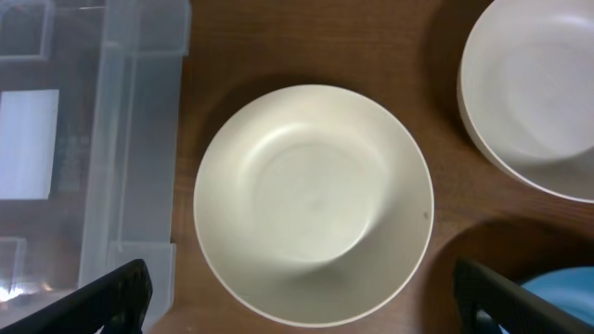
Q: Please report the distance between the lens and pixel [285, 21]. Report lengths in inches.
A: 13.0 in
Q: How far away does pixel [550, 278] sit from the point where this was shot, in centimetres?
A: 25.2 cm
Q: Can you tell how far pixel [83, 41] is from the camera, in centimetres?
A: 34.7 cm
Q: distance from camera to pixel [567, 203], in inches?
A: 10.9 in
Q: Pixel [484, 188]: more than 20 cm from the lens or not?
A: yes
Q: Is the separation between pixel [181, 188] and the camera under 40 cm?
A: yes
